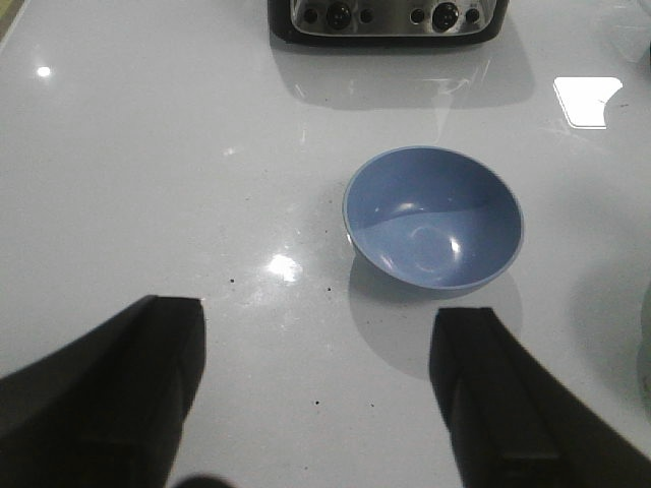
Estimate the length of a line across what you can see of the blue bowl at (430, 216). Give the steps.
True span ≈ 13.3 cm
Edges: (345, 193), (520, 242)
Span in the image = √((520 − 345)² + (242 − 193)²) = 182 px
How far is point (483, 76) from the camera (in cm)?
55.7
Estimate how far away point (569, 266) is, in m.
0.415
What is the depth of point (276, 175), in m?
0.467
